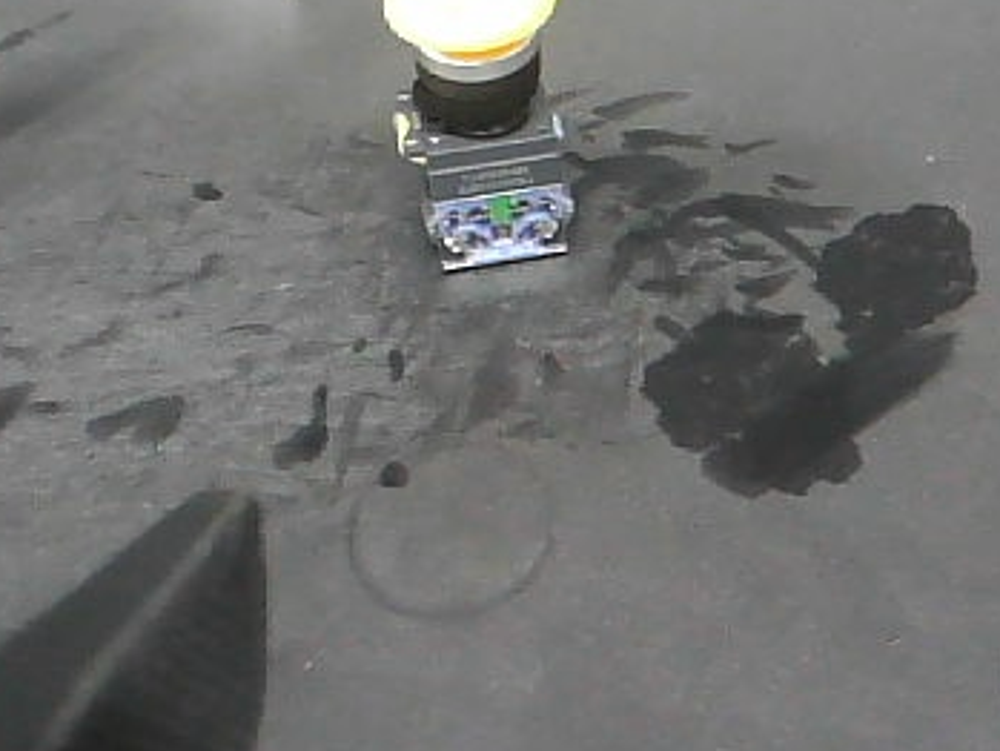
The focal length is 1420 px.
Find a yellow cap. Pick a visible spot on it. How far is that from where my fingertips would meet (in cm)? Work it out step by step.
Where the fingertips would meet: pixel (647, 589), depth ≈ 12.0 cm
Yellow cap: pixel (471, 1), depth ≈ 32.0 cm
Ahead = object depth - fingertip depth = 32.0 - 12.0 = 20.0 cm
Right of the fingertips ≈ -3.9 cm
Down from the fingertips ≈ -8.3 cm
Straight-line distance = sqrt(ahead^2 + right^2 + down^2) = sqrt(20.0^2 + (-3.9)^2 + (-8.3)^2) = 22.0 cm
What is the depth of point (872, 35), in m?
0.43
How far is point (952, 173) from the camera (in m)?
0.39
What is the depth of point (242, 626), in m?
0.11
